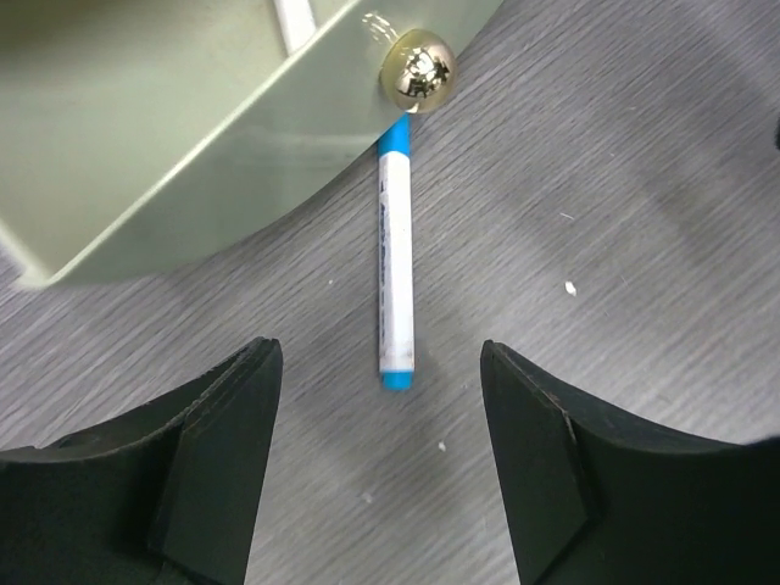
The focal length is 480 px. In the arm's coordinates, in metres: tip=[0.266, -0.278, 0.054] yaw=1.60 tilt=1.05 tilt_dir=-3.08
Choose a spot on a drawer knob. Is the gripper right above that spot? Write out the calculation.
Drawer knob: at (418, 76)
Going straight down, the gripper lands at: (385, 358)
Error right in the image ~ 0.012 m
Error up in the image ~ 0.077 m
Image right, in the arm's axes = (cos(yaw), sin(yaw)) = (cos(1.60), sin(1.60)) = (-0.029, 1.000)
Image up, in the arm's axes = (-sin(yaw), cos(yaw)) = (-1.000, -0.029)
Move = error right * image right + error up * image up = 0.012 * (-0.029, 1.000) + 0.077 * (-1.000, -0.029) = (-0.077, 0.010) m
New position = tip + move = (0.266, -0.278) + (-0.077, 0.010) = (0.189, -0.268) m
Distance to move = sqrt((-0.077)**2 + 0.010**2) = 0.078 m
Lined up (within 0.02 m)? 0.078 >= 0.02, so no
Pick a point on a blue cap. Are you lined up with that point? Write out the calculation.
Blue cap: at (396, 380)
Going straight down, the gripper lands at: (385, 358)
Error right in the image ~ 0.005 m
Error up in the image ~ -0.008 m
Image right, in the arm's axes = (cos(yaw), sin(yaw)) = (cos(1.60), sin(1.60)) = (-0.029, 1.000)
Image up, in the arm's axes = (-sin(yaw), cos(yaw)) = (-1.000, -0.029)
Move = error right * image right + error up * image up = 0.005 * (-0.029, 1.000) + (-0.008) * (-1.000, -0.029) = (0.008, 0.005) m
New position = tip + move = (0.266, -0.278) + (0.008, 0.005) = (0.274, -0.273) m
Distance to move = sqrt(0.008**2 + 0.005**2) = 0.009 m
Lined up (within 0.02 m)? 0.009 < 0.02, so yes
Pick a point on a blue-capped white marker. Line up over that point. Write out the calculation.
Blue-capped white marker: at (396, 279)
Going straight down, the gripper lands at: (385, 358)
Error right in the image ~ 0.005 m
Error up in the image ~ 0.030 m
Image right, in the arm's axes = (cos(yaw), sin(yaw)) = (cos(1.60), sin(1.60)) = (-0.029, 1.000)
Image up, in the arm's axes = (-sin(yaw), cos(yaw)) = (-1.000, -0.029)
Move = error right * image right + error up * image up = 0.005 * (-0.029, 1.000) + 0.030 * (-1.000, -0.029) = (-0.030, 0.004) m
New position = tip + move = (0.266, -0.278) + (-0.030, 0.004) = (0.236, -0.274) m
Distance to move = sqrt((-0.030)**2 + 0.004**2) = 0.030 m
Lined up before the move (within 0.02 m)? 0.030 >= 0.02, so no
